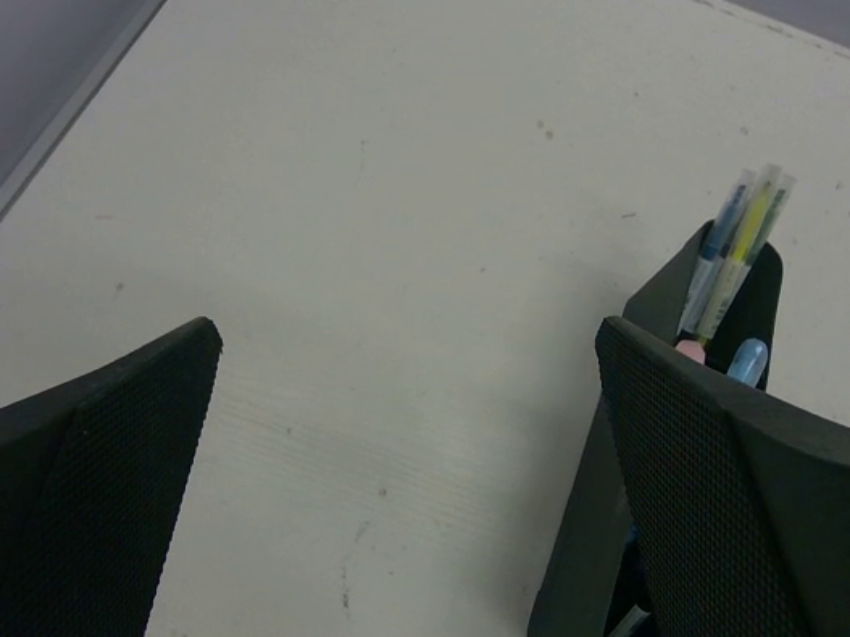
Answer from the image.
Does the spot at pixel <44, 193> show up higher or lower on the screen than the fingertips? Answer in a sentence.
In the photo, the spot at pixel <44, 193> appears higher than the fingertips.
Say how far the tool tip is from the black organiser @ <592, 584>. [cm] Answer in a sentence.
From the end effector fingertips to the black organiser @ <592, 584> it is 19.5 cm.
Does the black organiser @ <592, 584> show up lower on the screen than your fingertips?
Yes.
